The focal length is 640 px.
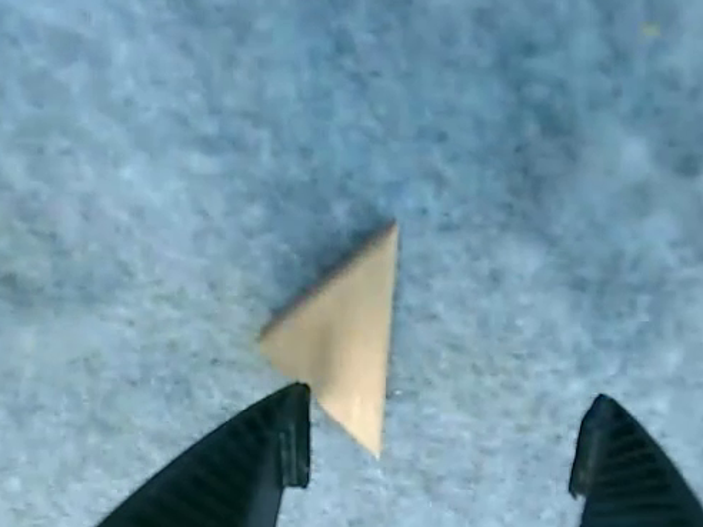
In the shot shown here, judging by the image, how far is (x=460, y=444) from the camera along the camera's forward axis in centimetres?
13.3

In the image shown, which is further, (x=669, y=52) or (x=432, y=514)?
(x=432, y=514)

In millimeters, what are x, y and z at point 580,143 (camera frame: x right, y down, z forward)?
(38, -20, 108)

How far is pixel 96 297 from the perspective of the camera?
123mm

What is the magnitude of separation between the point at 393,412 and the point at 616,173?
6.2cm

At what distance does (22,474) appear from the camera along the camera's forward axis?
14.0 cm

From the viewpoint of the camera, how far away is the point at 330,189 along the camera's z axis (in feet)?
0.371

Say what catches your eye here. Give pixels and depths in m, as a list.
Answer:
- plain tan triangle (343, 343): 0.118 m

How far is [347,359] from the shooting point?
11.9 cm

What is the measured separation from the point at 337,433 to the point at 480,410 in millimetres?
30

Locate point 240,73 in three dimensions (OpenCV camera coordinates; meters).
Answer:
(-0.018, -0.031, 0.106)

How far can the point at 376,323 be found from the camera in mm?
117

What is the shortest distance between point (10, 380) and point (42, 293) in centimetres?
2.2

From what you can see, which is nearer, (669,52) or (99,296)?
(669,52)

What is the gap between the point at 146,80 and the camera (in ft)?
0.352

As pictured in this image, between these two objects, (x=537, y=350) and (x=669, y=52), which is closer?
(x=669, y=52)

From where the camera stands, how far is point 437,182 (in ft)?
0.367
